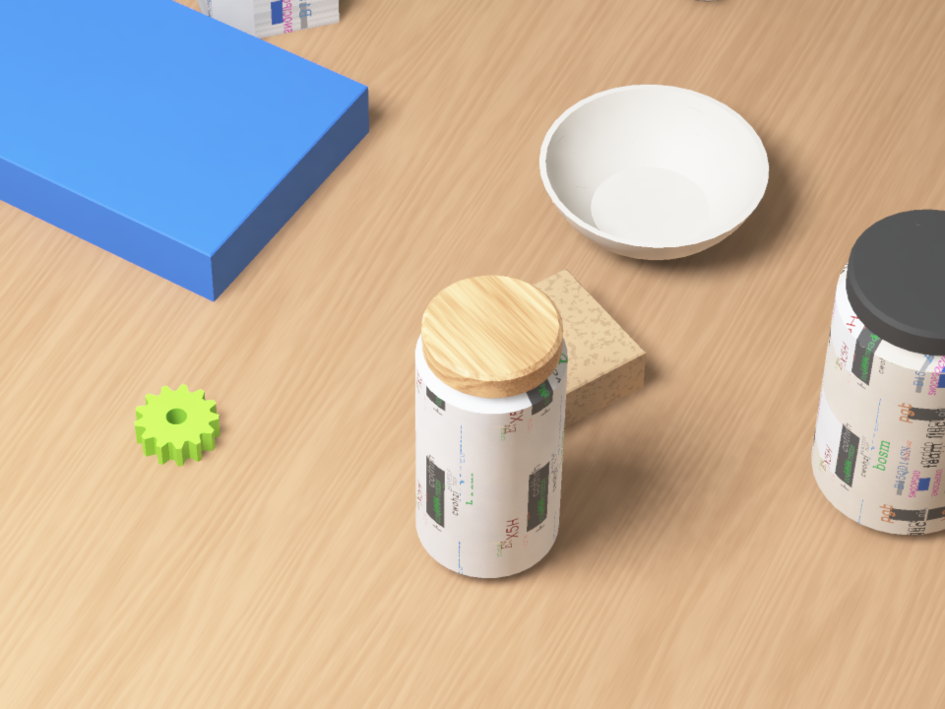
Looking at the point at (318, 281) and the jar located at (489, 425), what sits nearer the lens is the jar located at (489, 425).
Looking at the point at (510, 309) and the bowl located at (654, 170), what sits nearer the lens is the point at (510, 309).
The camera depth at the point at (208, 72) is 1.54 metres.
The distance between the camera and the gear located at (177, 425) comes out to 1.41 metres.
